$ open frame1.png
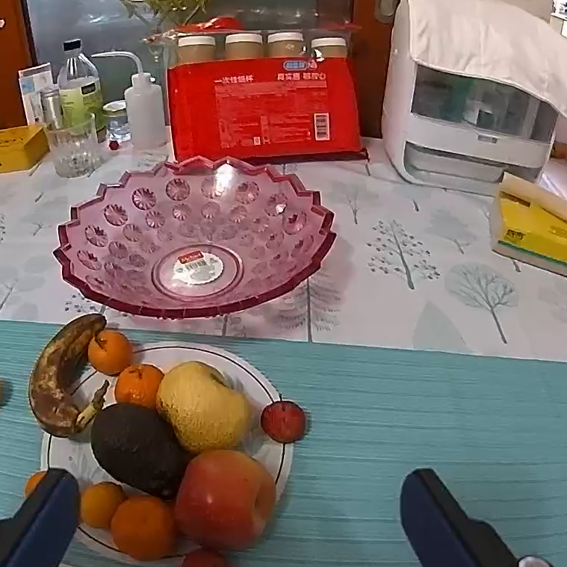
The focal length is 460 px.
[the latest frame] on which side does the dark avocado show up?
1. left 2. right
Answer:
1
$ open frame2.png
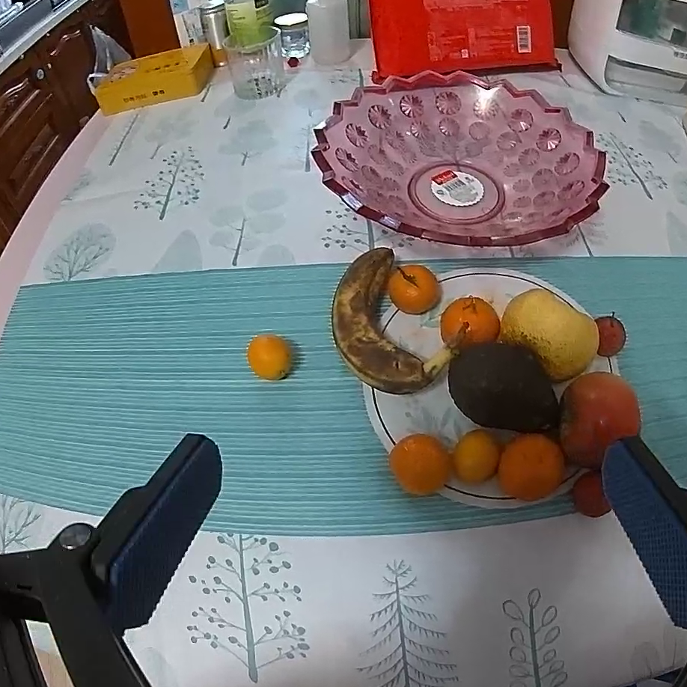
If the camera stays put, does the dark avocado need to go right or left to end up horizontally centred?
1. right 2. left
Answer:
2
